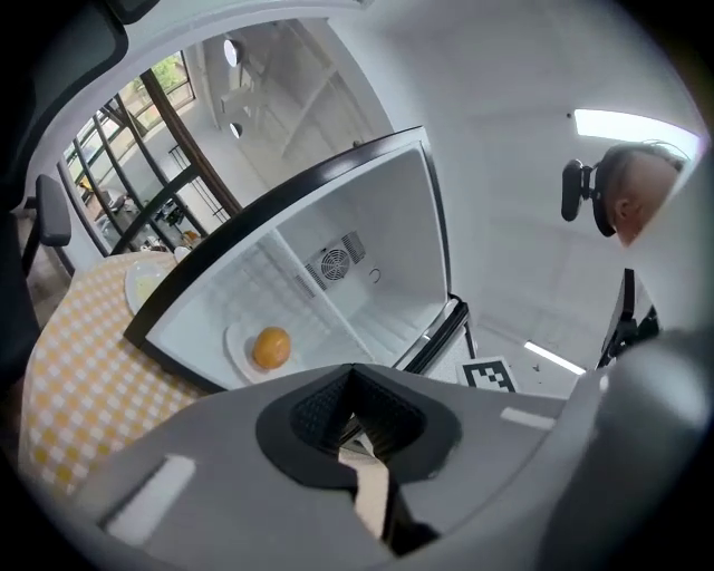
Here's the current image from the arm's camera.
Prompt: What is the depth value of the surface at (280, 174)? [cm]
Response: The depth is 346.8 cm.

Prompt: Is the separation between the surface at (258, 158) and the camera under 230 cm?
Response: Nope

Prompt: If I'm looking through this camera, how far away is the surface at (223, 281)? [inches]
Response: Its depth is about 11.6 in.

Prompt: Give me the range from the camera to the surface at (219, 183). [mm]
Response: Maybe 623 mm.

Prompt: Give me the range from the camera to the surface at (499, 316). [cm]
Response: 312.2 cm from the camera.

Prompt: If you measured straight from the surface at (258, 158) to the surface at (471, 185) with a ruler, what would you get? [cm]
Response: Best guess: 431.3 cm.

